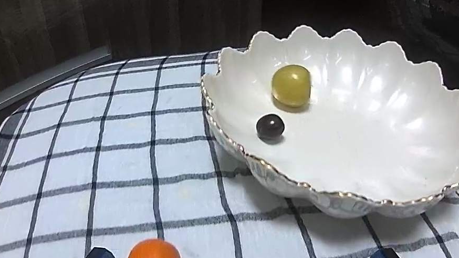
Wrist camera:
<question>Which side edge, left or right, would the checked cloth near column 120, row 171 leave the frame through if it took the shortest horizontal path out?</question>
<answer>Left</answer>
<question>Does a band rising from the image's bottom edge touch the green grape near column 290, row 86 before it touches the dark grape near column 269, row 126?</question>
<answer>No</answer>
